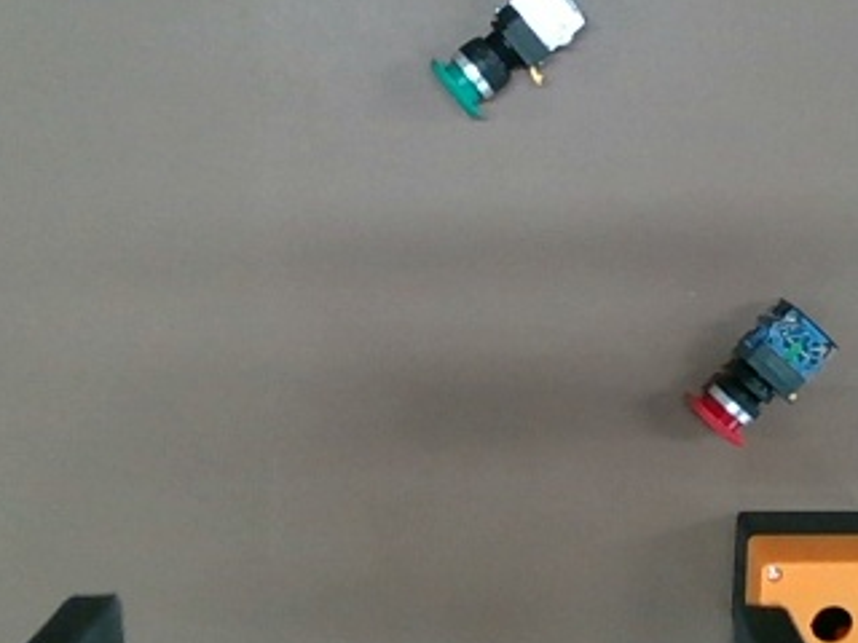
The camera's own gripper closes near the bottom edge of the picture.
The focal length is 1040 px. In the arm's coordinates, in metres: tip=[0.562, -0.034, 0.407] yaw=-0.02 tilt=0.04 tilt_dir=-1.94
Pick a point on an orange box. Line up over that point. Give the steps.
Orange box: pixel (827, 598)
Where the gripper would land: (488, 243)
Error right in the image ≈ 0.176 m
Error up in the image ≈ -0.181 m
Image right, in the arm's axes = (cos(yaw), sin(yaw)) = (cos(-0.02), sin(-0.02)) = (1.000, -0.020)
Image up, in the arm's axes = (-sin(yaw), cos(yaw)) = (0.020, 1.000)
Move = error right × image right + error up × image up = 0.176 × (1.000, -0.020) + (-0.181) × (0.020, 1.000) = (0.172, -0.185) m
Target = tip + move = (0.562, -0.034) + (0.172, -0.185) = (0.734, -0.219) m
Length of the move = √(0.172² + (-0.185)²) = 0.253 m
Lined up before the move (within 0.02 m)? 0.253 ≥ 0.02, so no
